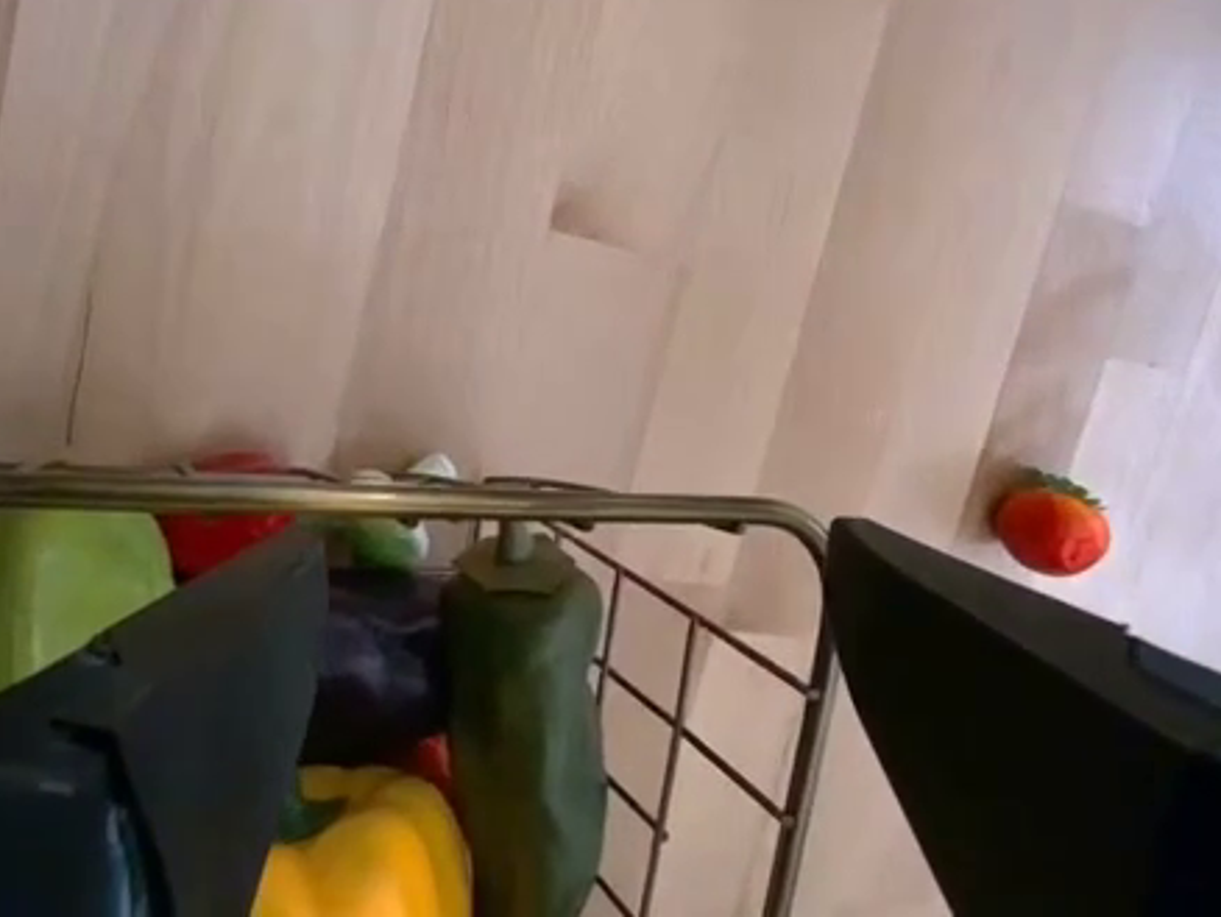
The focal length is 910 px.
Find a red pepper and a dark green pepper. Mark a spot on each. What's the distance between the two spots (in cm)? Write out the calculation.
Red pepper: pixel (210, 539), depth ≈ 22.3 cm
Dark green pepper: pixel (519, 600), depth ≈ 19.3 cm
Difference across the image ≈ 7.5 cm
Depth difference = 22.3 − 19.3 = 3.0 cm
Straight-line distance = √(difference across the image² + depth difference²) = √(7.5² + 3.0²) = 8.1 cm
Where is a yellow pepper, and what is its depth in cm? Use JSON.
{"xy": [369, 848], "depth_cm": 19.0}
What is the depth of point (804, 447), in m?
0.307
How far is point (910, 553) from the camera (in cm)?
9.5
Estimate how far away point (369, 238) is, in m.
0.245
